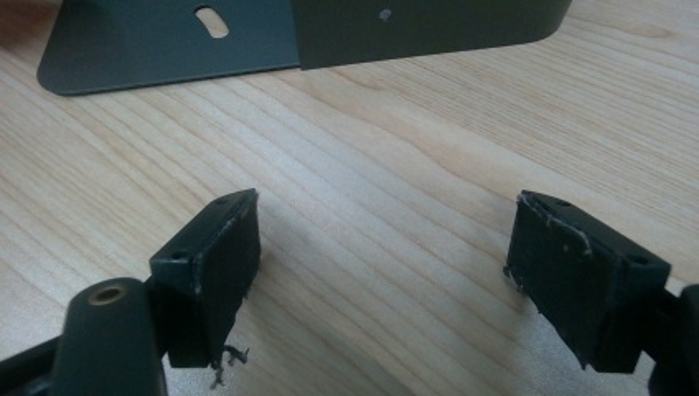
Estimate the real-world distance between pixel (393,174) and pixel (172,249).
(A) 11.1 centimetres
(B) 7.4 centimetres
-> B
How far off is pixel (338,289) from whoever took this picture?
(A) 10.0 centimetres
(B) 5.3 centimetres
-> A
Estimate the distance from the camera to pixel (172,249).
(A) 12.9 centimetres
(B) 6.1 centimetres
-> B
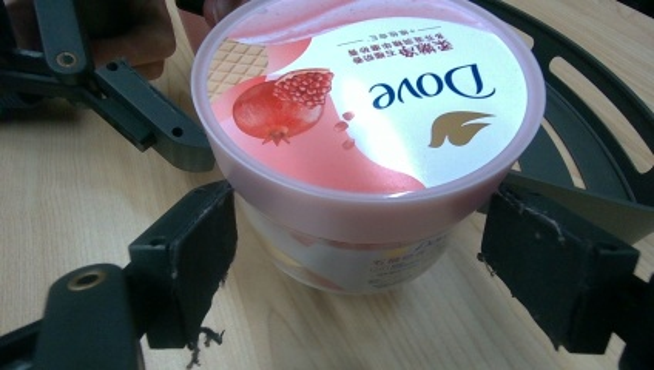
Estimate the real-world distance between pixel (313,17) and pixel (611,17).
(A) 61.2 centimetres
(B) 42.7 centimetres
-> B
How far off is pixel (341,296) from whoever took this picture?
(A) 30.8 centimetres
(B) 9.9 centimetres
(C) 17.5 centimetres
-> C
Estimate the distance from the camera to pixel (611,17).
(A) 35.6 centimetres
(B) 24.5 centimetres
(C) 16.8 centimetres
(D) 11.5 centimetres
-> A
